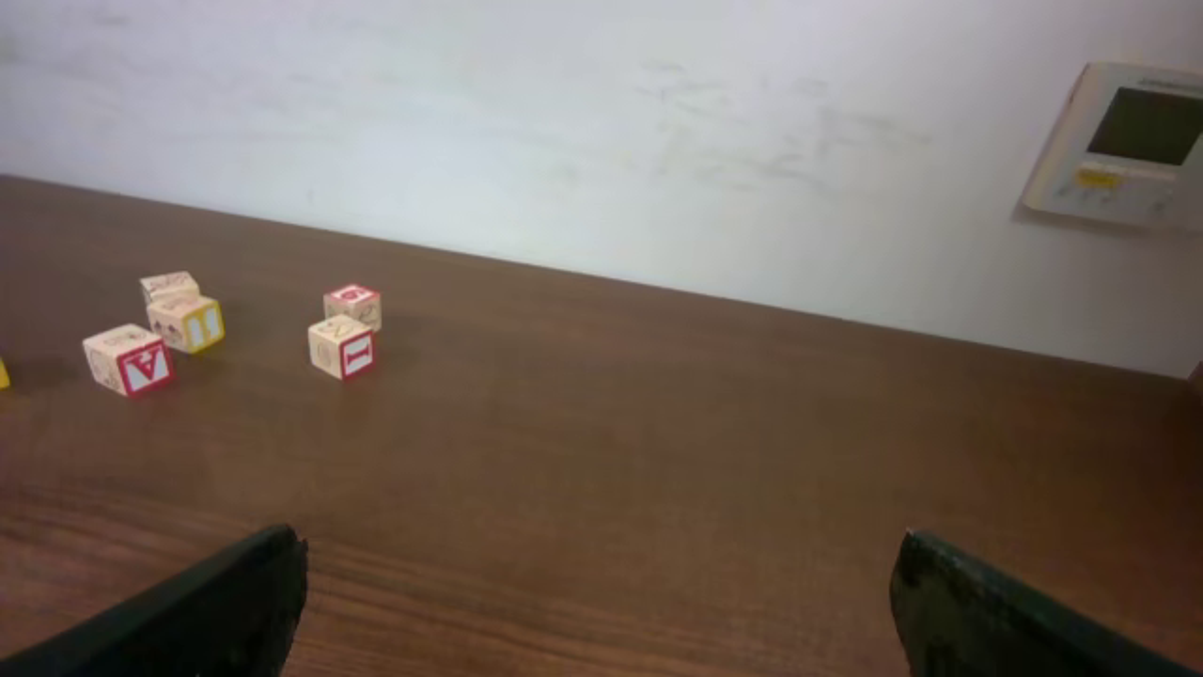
Q: Looking at the angled tan block seen at (341,335), how wide is it? Tell me briefly.
A: Somewhere near 4.1 centimeters.
Q: What's the depth of the yellow-sided cube seen at (185,316) in this frame? Tell me briefly.
A: Maybe 40.7 centimeters.
Q: Quick one: depth of the angled tan block seen at (341,335)? Tell me briefly.
A: Approximately 41.2 centimeters.
